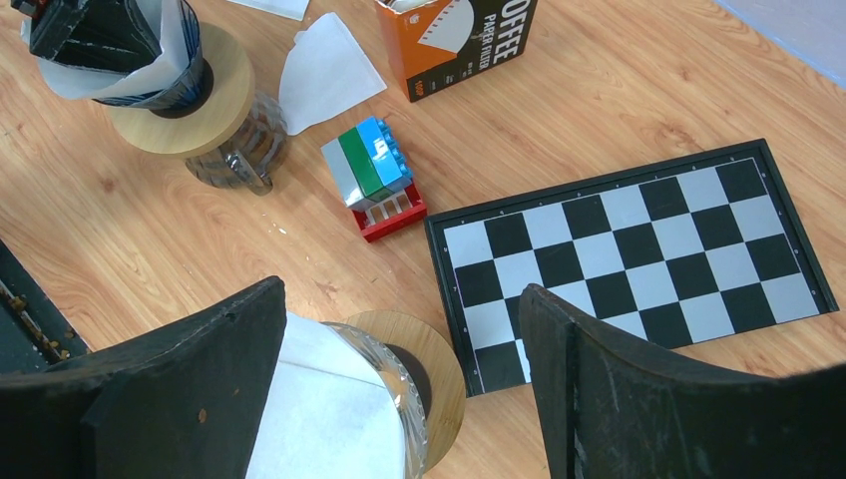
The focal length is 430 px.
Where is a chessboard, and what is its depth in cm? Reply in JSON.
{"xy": [667, 243], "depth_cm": 36.9}
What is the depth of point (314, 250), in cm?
42.3
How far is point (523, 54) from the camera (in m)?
0.454
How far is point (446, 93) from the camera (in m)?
0.450
